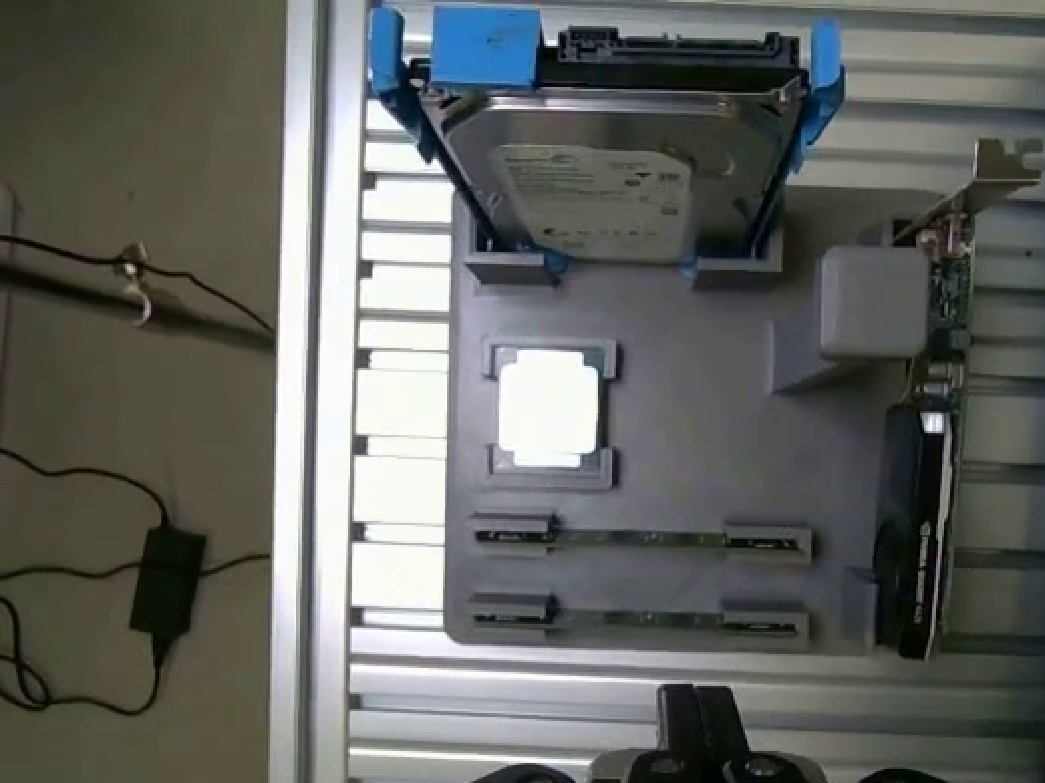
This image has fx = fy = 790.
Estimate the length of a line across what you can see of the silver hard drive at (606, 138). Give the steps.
Physical span ~ 11.0 cm
Endpoints: (412, 129), (803, 148)
Span in pixels = sqrt((803 - 412)**2 + (148 - 129)**2) = 391 px
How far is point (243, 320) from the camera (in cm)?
120.6
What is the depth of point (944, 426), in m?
0.27
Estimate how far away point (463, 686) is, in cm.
36.1
